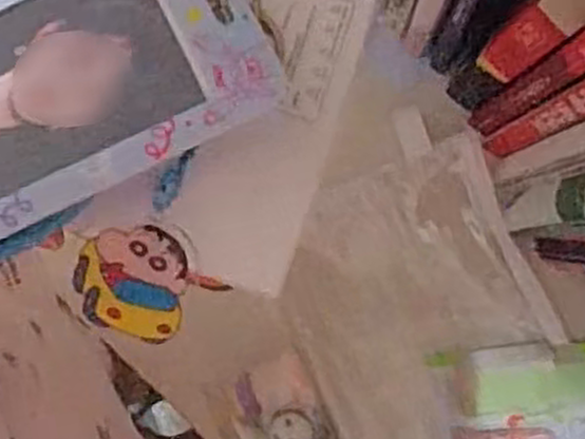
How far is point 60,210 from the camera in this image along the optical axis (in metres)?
0.214

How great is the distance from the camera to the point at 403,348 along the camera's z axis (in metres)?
0.652

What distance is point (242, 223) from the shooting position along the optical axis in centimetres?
23.1

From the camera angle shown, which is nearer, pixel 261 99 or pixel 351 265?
pixel 261 99

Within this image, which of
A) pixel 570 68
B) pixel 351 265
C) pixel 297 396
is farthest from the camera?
pixel 351 265

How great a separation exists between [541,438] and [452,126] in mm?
242

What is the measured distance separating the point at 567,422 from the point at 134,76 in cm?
49.2

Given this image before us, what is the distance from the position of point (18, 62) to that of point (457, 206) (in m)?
0.476

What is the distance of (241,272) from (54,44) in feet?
0.261

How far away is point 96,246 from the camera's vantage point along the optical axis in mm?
230

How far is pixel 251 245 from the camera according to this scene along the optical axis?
0.232m

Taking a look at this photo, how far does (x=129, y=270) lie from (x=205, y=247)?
22 mm

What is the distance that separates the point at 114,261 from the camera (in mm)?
231

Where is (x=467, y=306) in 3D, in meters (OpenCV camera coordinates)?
(0.134, 0.067, 0.647)

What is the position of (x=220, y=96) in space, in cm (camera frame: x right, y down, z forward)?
(-1.9, -3.2, 21.6)

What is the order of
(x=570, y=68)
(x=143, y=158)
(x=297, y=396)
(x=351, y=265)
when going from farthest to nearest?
(x=351, y=265) → (x=297, y=396) → (x=570, y=68) → (x=143, y=158)

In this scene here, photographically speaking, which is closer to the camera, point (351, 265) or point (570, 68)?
point (570, 68)

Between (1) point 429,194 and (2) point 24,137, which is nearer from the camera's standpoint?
(2) point 24,137

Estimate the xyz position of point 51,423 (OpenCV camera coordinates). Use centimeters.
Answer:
(-11.8, 10.0, 42.1)

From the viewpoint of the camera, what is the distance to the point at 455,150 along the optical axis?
0.657 meters

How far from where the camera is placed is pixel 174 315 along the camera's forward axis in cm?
23.6

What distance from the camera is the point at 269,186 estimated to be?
0.760 ft

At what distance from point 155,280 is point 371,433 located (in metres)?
0.451
